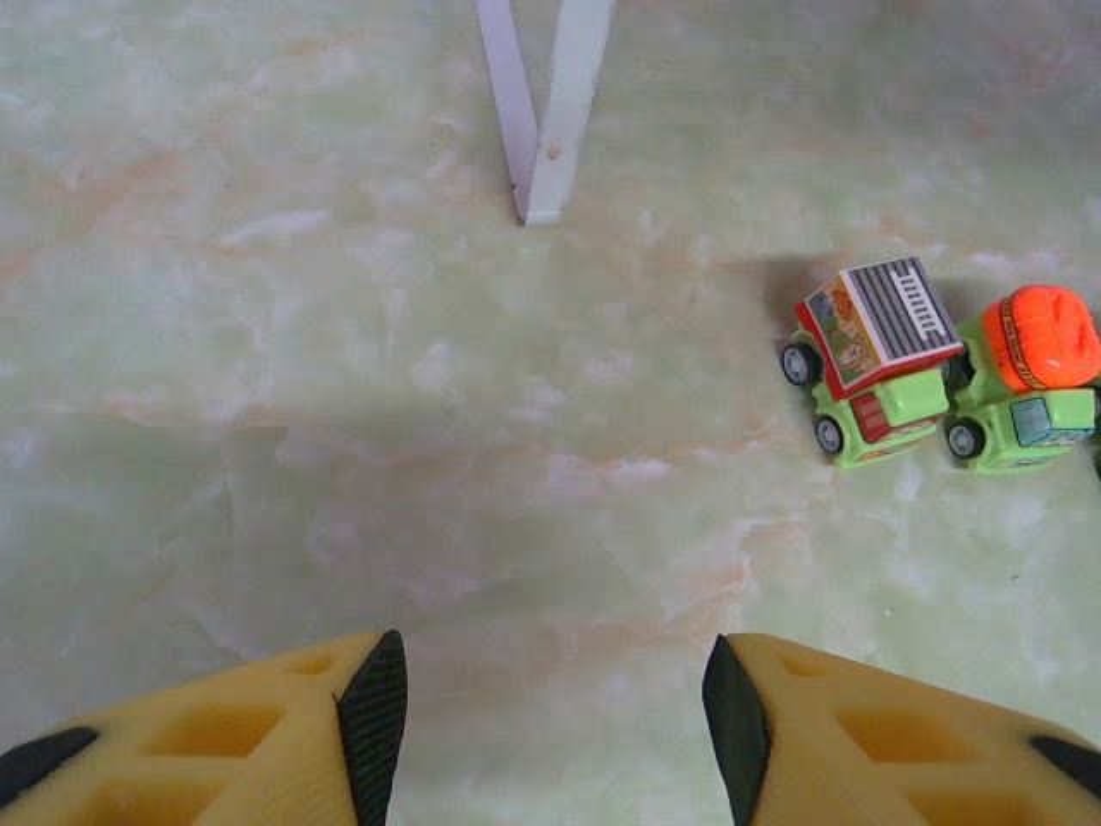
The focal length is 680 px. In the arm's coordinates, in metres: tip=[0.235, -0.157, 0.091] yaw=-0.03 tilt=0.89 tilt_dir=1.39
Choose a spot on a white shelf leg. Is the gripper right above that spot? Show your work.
White shelf leg: pixel (566, 107)
Where the gripper would land: (500, 644)
Error right in the image ≈ 0.004 m
Error up in the image ≈ 0.118 m
Image right, in the arm's axes = (cos(yaw), sin(yaw)) = (cos(-0.03), sin(-0.03)) = (1.000, -0.030)
Image up, in the arm's axes = (-sin(yaw), cos(yaw)) = (0.030, 1.000)
Move = error right × image right + error up × image up = 0.004 × (1.000, -0.030) + 0.118 × (0.030, 1.000) = (0.008, 0.118) m
Goal = tip + move = (0.235, -0.157) + (0.008, 0.118) = (0.243, -0.039) m
Distance to move = √(0.008² + 0.118²) = 0.118 m
Lined up (within 0.02 m)? 0.118 ≥ 0.02, so no
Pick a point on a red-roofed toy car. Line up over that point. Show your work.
Red-roofed toy car: pixel (876, 346)
Where the gripper would land: (500, 644)
Error right in the image ≈ 0.088 m
Error up in the image ≈ 0.072 m
Image right, in the arm's axes = (cos(yaw), sin(yaw)) = (cos(-0.03), sin(-0.03)) = (1.000, -0.030)
Image up, in the arm's axes = (-sin(yaw), cos(yaw)) = (0.030, 1.000)
Move = error right × image right + error up × image up = 0.088 × (1.000, -0.030) + 0.072 × (0.030, 1.000) = (0.090, 0.069) m
Goal = tip + move = (0.235, -0.157) + (0.090, 0.069) = (0.325, -0.088) m
Distance to move = √(0.090² + 0.069²) = 0.113 m
Already lined up (within 0.02 m)? 0.113 ≥ 0.02, so no
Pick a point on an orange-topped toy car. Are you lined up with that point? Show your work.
Orange-topped toy car: pixel (1034, 370)
Where the gripper would land: (500, 644)
Error right in the image ≈ 0.139 m
Error up in the image ≈ 0.072 m
Image right, in the arm's axes = (cos(yaw), sin(yaw)) = (cos(-0.03), sin(-0.03)) = (1.000, -0.030)
Image up, in the arm's axes = (-sin(yaw), cos(yaw)) = (0.030, 1.000)
Move = error right × image right + error up × image up = 0.139 × (1.000, -0.030) + 0.072 × (0.030, 1.000) = (0.141, 0.068) m
Goal = tip + move = (0.235, -0.157) + (0.141, 0.068) = (0.376, -0.089) m
Distance to move = √(0.141² + 0.068²) = 0.157 m
Lined up (within 0.02 m)? 0.157 ≥ 0.02, so no
